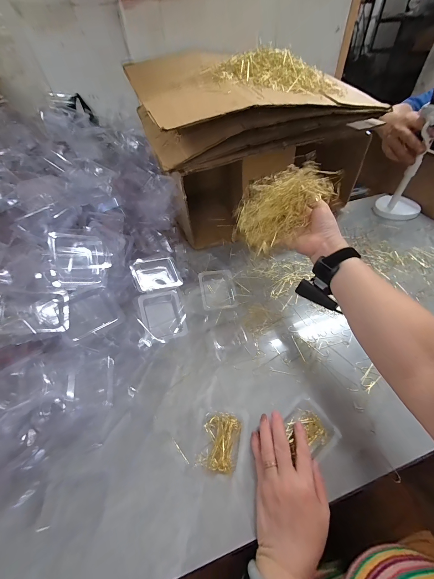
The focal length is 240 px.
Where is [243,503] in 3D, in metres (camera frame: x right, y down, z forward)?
(0.035, 0.279, 0.315)

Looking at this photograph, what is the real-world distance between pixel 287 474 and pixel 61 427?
1.090 feet

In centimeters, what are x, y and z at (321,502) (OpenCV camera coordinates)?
(12.8, 26.0, 29.4)

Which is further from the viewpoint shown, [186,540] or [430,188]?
[430,188]

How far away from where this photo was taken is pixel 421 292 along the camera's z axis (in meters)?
0.532

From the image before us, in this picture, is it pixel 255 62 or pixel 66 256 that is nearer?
pixel 66 256

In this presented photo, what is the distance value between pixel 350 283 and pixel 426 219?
0.605 metres

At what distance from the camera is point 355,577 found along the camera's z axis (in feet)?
0.743

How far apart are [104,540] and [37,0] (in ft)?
3.579

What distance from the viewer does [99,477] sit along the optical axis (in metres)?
0.338

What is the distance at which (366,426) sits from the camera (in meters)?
0.368

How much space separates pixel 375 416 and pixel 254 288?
0.311 m

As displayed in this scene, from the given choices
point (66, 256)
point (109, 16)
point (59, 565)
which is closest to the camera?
point (59, 565)

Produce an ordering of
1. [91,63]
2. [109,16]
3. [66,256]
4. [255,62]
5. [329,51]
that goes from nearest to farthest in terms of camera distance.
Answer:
[66,256] < [255,62] < [109,16] < [91,63] < [329,51]

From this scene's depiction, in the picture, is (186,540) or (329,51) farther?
(329,51)

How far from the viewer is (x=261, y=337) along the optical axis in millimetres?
473

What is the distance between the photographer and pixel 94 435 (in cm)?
37.0

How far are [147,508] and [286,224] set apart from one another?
0.466 m

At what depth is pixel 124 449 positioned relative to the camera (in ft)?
1.164

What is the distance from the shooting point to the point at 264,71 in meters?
0.512

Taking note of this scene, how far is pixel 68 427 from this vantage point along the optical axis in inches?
14.66

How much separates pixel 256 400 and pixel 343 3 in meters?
1.230

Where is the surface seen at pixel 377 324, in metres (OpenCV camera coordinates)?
(0.211, 0.046, 0.316)
